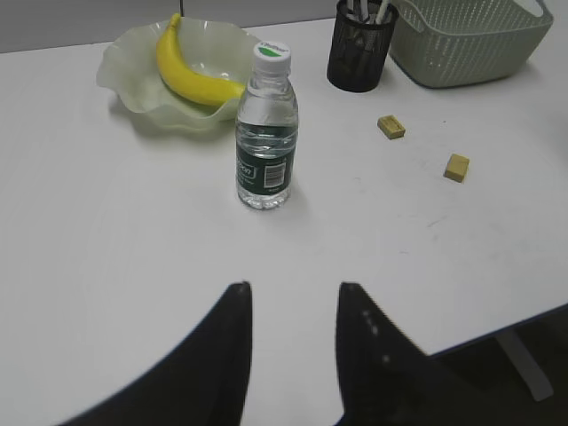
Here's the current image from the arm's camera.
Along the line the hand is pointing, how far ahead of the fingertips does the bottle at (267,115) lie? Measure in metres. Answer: 0.276 metres ahead.
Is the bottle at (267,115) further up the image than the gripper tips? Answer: Yes.
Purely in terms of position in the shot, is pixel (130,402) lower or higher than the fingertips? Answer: In the shot, pixel (130,402) appears lower than the fingertips.
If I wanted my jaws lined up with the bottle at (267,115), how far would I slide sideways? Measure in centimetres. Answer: For the bottle at (267,115): 1.9 centimetres left.
